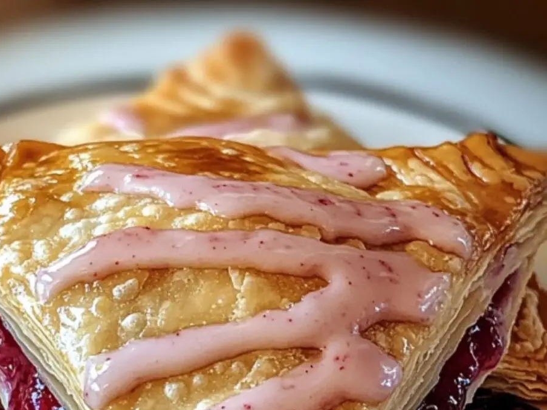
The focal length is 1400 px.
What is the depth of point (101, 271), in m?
0.226
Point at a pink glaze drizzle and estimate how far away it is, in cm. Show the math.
Pixel: (294, 326)
Edges: (87, 387), (444, 288)
Apparent span = sqrt((444 - 87)**2 + (387 - 288)**2) = 370 px
Physical span ~ 5.8 cm
Depth = focal length * physical span / apparent span = 1400 * 5.8 / 370 = 21.9 cm
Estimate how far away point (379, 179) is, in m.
0.251
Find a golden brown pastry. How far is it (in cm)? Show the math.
Pixel: (221, 104)
Edges: (60, 134), (353, 139)
Apparent span = sqrt((353 - 60)**2 + (139 - 134)**2) = 293 px
Physical span ~ 6.7 cm
Depth = focal length * physical span / apparent span = 1400 * 6.7 / 293 = 32.0 cm
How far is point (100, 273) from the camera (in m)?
0.226
